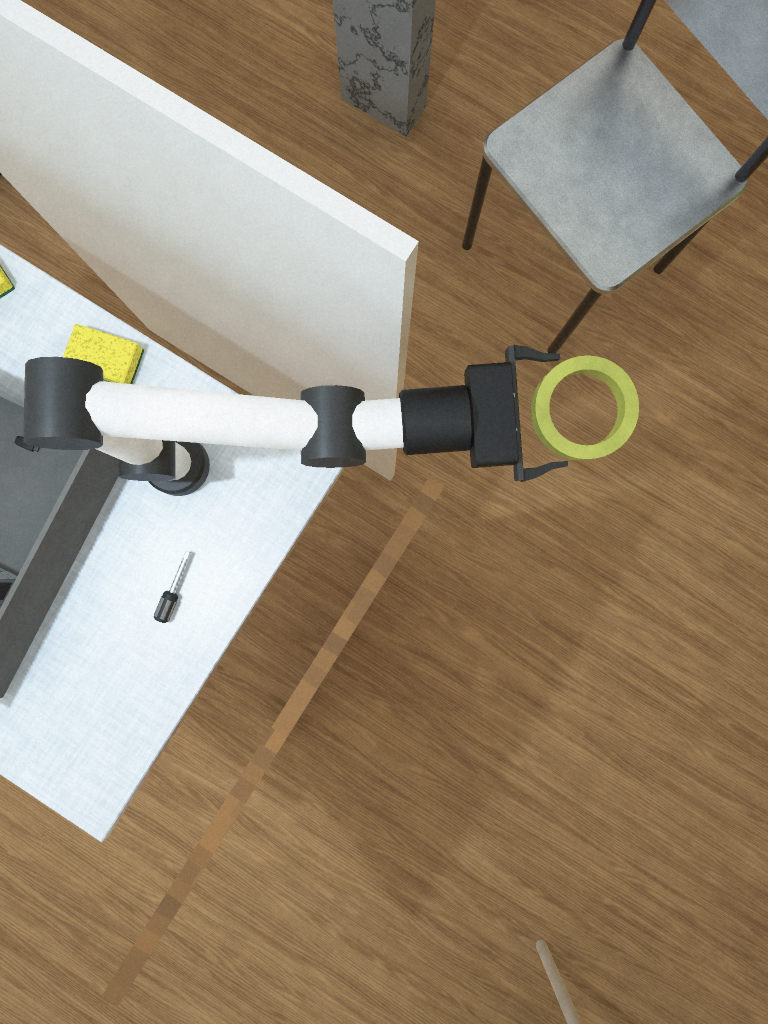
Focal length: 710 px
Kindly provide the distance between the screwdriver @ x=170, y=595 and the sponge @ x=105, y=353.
35.2 centimetres
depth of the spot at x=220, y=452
101.5 centimetres
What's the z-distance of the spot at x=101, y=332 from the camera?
99.9 centimetres
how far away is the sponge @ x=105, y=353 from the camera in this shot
99.6 centimetres
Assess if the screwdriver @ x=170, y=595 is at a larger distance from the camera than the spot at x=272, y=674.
no
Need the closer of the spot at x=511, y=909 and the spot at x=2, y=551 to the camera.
the spot at x=2, y=551
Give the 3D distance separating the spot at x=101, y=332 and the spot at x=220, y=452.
23.5 centimetres
